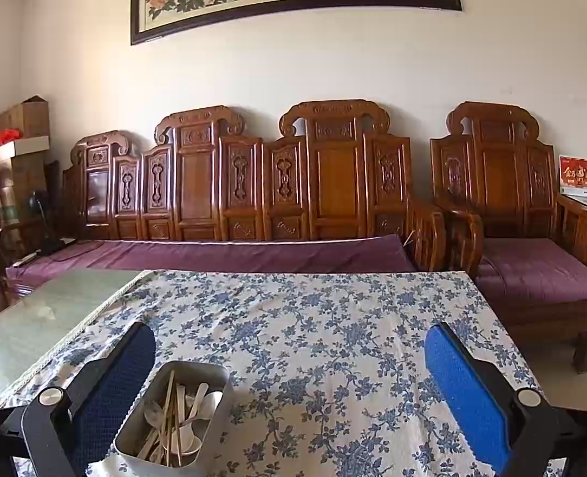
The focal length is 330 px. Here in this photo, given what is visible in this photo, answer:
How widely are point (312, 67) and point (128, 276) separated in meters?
1.239

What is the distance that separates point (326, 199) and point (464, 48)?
3.456 feet

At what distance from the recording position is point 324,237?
155.0 centimetres

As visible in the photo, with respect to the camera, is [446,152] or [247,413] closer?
[247,413]

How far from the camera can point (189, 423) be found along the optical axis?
421 mm

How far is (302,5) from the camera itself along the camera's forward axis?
1355mm

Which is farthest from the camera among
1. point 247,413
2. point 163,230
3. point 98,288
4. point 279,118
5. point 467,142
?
point 163,230

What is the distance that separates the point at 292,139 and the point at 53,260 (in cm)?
141.1

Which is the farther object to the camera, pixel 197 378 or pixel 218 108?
pixel 218 108

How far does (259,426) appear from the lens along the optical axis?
0.436 metres

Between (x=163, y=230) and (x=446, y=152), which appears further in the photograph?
(x=163, y=230)

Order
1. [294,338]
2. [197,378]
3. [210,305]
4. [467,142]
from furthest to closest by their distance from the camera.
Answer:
[467,142] > [210,305] > [294,338] > [197,378]

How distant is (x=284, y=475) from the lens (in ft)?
1.147

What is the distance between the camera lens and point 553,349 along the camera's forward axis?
92.1 cm

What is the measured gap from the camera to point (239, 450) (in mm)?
392

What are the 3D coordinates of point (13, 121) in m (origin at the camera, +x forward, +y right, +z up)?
(1.554, -1.890, 0.785)

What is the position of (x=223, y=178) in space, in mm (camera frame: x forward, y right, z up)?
(1620, -349, 299)

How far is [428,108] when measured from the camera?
4.675 feet

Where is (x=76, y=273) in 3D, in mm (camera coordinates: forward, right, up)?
(1020, -786, -128)

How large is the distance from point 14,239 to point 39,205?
26.3 centimetres

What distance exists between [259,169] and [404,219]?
2.382ft

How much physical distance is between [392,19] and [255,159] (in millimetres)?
993

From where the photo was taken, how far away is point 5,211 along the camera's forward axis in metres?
1.516
